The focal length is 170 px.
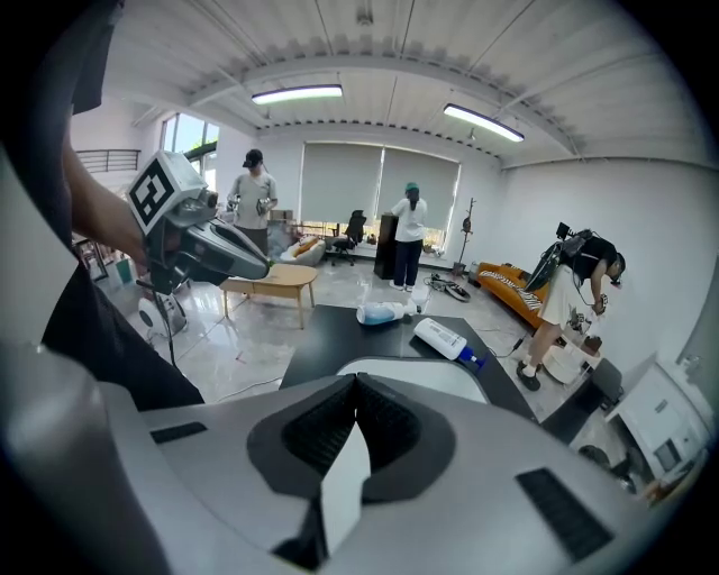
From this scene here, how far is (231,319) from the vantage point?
1.48m

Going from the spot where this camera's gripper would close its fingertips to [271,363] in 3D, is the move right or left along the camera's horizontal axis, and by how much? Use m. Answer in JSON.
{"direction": "left", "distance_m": 0.635}

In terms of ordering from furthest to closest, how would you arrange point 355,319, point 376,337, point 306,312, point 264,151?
point 264,151, point 306,312, point 355,319, point 376,337

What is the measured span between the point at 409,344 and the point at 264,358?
1.19 meters

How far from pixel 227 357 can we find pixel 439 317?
4.809 ft

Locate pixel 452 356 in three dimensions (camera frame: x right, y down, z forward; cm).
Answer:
(20.3, 14.1, 32.8)

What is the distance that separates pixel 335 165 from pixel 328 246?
188.3cm

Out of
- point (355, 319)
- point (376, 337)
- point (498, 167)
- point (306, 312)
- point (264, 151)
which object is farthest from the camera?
point (264, 151)

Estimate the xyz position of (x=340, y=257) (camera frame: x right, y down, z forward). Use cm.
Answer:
(-39.1, -75.8, 376.7)

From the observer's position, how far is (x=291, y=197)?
3.51 m

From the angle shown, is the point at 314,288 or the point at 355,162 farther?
the point at 355,162

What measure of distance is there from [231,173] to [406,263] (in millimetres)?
4492

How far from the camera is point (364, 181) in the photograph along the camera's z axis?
3309 mm

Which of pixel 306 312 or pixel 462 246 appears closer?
pixel 306 312

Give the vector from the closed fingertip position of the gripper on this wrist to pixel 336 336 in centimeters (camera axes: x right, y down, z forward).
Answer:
(-4.4, 5.2, 28.0)

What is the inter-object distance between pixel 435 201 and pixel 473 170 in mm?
1174

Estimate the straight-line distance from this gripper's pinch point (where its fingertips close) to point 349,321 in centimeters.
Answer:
33.7

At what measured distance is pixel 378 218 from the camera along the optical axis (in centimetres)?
358.8

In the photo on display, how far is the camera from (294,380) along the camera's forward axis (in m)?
0.27

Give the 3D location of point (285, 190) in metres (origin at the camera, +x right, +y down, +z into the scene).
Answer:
(-1.687, -2.359, 3.445)

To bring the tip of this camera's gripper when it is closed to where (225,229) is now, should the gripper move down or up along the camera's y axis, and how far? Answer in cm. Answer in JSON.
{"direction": "up", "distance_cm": 13.7}

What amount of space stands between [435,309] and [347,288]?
125.6 centimetres

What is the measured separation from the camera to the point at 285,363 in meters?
1.14

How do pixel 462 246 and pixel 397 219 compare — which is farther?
pixel 462 246

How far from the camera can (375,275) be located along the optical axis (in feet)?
9.92

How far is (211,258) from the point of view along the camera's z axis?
0.15 meters

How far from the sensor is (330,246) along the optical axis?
3.28m
